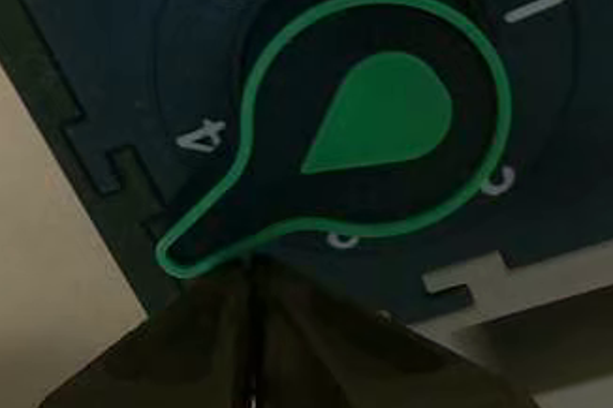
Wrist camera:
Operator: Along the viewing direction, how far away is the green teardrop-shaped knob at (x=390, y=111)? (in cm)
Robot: Maybe 12.5 centimeters.
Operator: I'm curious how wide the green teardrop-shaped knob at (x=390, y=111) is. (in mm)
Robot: Best guess: 19 millimeters.
